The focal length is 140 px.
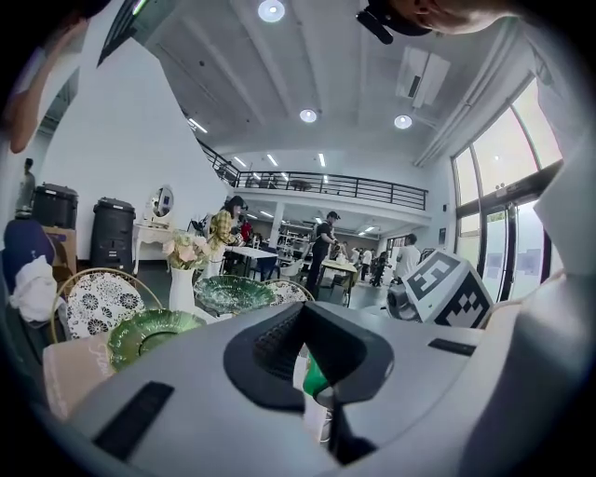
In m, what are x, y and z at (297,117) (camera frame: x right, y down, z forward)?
(-0.089, -4.133, 4.092)

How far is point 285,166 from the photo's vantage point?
557.0 centimetres

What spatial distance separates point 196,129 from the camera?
4.396 meters

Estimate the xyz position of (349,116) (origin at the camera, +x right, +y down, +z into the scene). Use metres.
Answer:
(1.629, -3.902, 3.673)

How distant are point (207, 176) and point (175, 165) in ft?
2.900

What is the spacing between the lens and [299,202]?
4.826 metres

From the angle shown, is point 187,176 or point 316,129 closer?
point 187,176

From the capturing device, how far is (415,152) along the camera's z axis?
12.355 feet

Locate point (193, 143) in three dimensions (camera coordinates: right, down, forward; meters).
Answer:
(-2.291, -1.969, 2.270)

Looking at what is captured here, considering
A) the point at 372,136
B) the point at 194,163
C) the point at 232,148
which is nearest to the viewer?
the point at 194,163

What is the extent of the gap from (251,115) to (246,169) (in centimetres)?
242.0

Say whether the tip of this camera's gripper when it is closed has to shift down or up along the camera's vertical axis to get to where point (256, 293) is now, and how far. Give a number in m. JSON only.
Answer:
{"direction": "down", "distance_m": 0.078}

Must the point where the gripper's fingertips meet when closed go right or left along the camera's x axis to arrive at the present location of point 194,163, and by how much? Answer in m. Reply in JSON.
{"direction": "left", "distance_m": 2.329}

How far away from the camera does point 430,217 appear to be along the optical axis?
369.5 centimetres

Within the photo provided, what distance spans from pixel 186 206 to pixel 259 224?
3.639m

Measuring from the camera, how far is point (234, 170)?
17.927ft

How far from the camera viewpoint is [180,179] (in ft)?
7.354

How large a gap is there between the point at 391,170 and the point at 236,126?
6.211 metres

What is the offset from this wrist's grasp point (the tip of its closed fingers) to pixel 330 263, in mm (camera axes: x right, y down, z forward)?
(562, 473, 2496)

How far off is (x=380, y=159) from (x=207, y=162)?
18.304 feet

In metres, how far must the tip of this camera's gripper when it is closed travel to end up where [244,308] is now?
0.190

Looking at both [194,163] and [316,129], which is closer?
[194,163]

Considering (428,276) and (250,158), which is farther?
(250,158)

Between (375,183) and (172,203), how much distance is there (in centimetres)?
575.2

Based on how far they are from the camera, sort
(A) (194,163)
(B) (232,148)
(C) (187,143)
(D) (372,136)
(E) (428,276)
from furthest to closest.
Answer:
(B) (232,148), (D) (372,136), (A) (194,163), (C) (187,143), (E) (428,276)

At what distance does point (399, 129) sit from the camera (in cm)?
337.0

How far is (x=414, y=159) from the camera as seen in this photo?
4.000m
